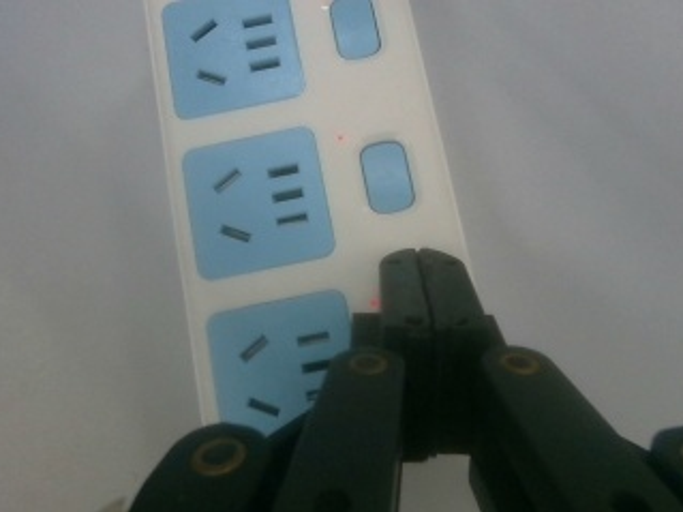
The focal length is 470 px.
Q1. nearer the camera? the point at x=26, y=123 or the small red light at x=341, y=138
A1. the small red light at x=341, y=138

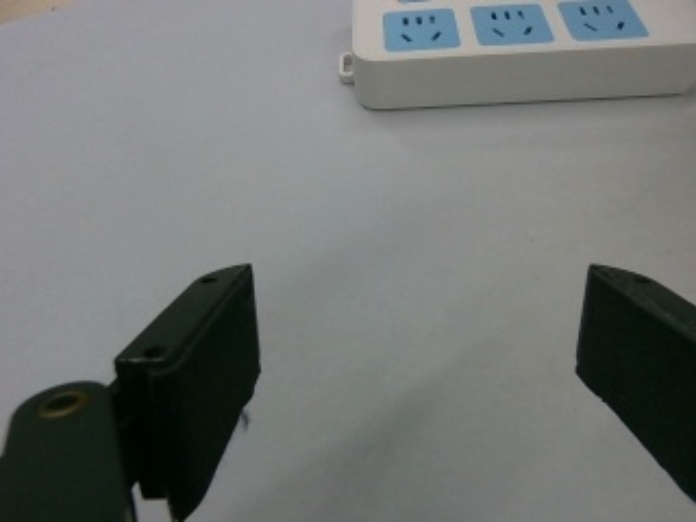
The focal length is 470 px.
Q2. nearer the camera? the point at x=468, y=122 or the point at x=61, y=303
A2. the point at x=61, y=303

